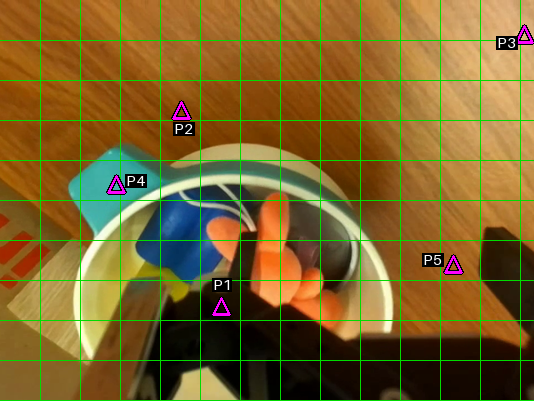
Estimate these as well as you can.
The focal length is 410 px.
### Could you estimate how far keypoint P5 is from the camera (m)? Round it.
0.22

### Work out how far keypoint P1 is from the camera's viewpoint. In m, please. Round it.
0.11

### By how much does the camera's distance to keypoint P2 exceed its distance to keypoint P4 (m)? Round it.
0.04

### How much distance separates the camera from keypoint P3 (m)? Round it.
0.18

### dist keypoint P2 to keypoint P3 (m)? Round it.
0.16

